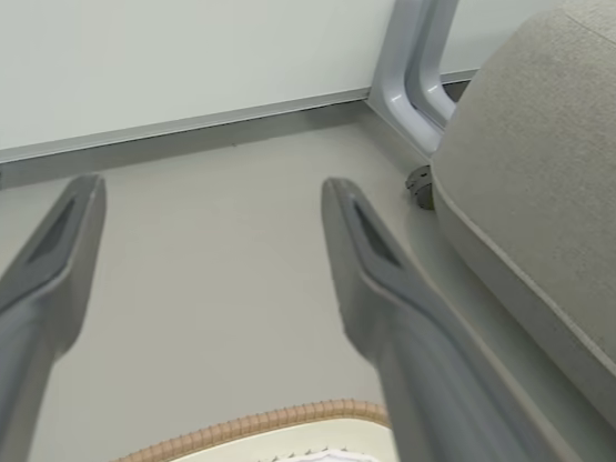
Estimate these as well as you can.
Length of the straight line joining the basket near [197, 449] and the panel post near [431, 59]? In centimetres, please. 66.8
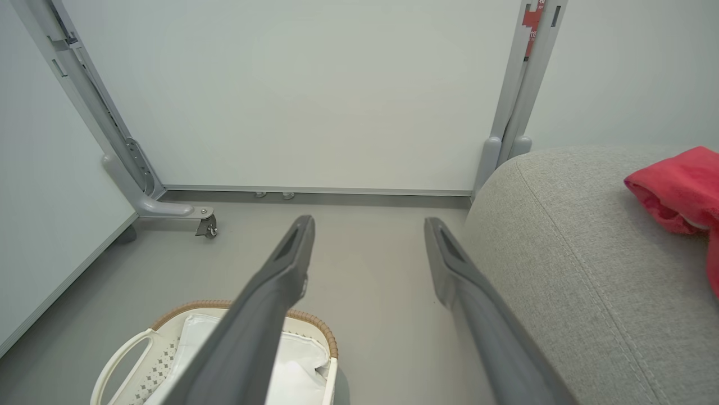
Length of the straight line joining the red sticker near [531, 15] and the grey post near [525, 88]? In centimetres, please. 13.8
